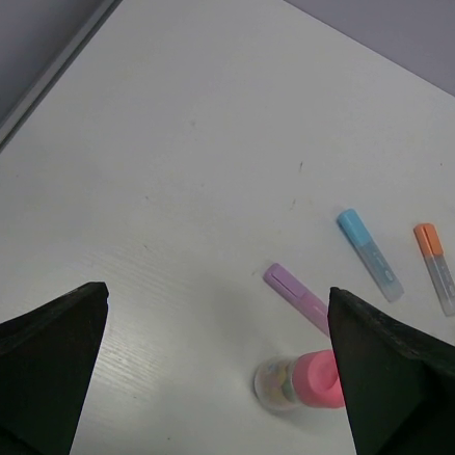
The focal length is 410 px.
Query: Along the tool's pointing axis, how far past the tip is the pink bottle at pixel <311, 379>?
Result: Around 3.1 centimetres forward.
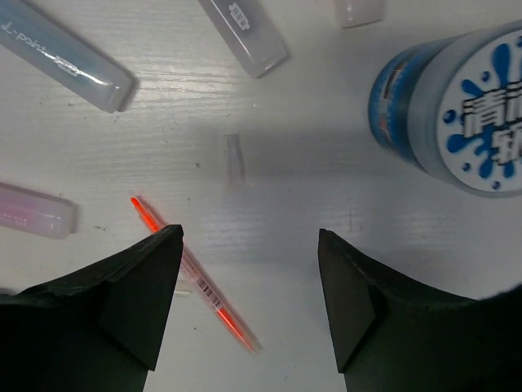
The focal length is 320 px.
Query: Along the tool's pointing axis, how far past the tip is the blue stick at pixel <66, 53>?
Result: Around 7.1 centimetres forward.
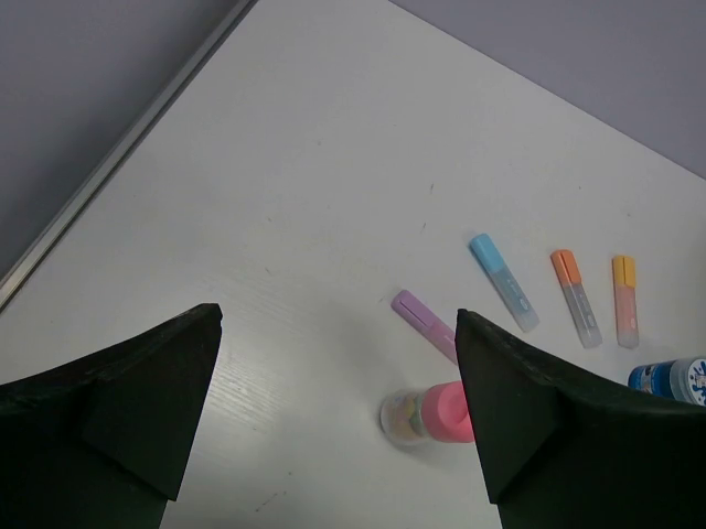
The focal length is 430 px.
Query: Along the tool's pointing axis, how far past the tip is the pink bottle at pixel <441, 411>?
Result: Around 3.0 centimetres forward.
